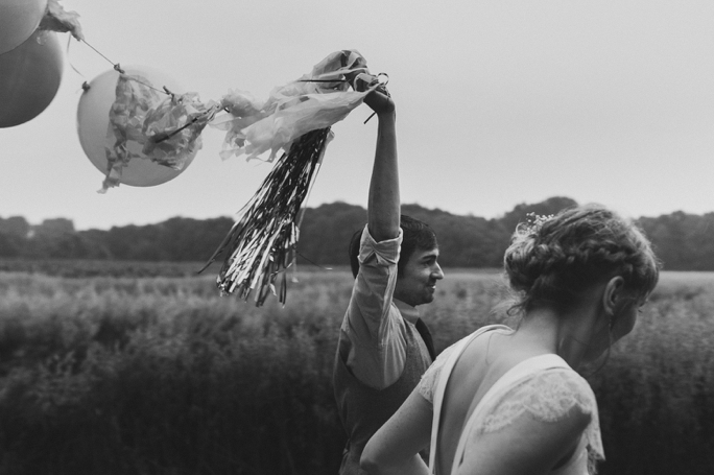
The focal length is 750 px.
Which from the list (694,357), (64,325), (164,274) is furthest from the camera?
(164,274)

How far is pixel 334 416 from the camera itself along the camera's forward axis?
4.45 m

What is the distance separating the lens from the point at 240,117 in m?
1.66

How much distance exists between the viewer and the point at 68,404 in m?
4.70

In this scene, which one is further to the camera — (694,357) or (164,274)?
(164,274)

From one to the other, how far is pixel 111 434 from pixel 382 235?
335 cm

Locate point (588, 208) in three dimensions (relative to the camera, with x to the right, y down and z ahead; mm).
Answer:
(410, -52, 1325)

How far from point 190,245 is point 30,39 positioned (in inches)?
144

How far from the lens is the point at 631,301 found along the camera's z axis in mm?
1297

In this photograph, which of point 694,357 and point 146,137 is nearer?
point 146,137

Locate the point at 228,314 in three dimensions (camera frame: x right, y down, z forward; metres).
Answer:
(-0.95, 0.57, 5.55)

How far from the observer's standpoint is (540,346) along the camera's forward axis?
1.26 m

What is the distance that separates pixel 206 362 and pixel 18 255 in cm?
319

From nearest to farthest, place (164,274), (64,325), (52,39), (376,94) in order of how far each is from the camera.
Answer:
1. (376,94)
2. (52,39)
3. (64,325)
4. (164,274)

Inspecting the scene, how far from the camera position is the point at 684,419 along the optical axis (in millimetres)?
4205

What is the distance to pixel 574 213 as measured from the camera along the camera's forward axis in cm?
132

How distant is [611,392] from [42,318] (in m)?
3.98

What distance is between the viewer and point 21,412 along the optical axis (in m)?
4.74

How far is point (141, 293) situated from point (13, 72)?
439 cm

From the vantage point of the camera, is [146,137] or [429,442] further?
[146,137]

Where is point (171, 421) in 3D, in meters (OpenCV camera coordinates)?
(-1.15, 1.14, 4.70)

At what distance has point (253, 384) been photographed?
462 cm

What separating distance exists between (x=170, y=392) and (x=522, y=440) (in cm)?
393
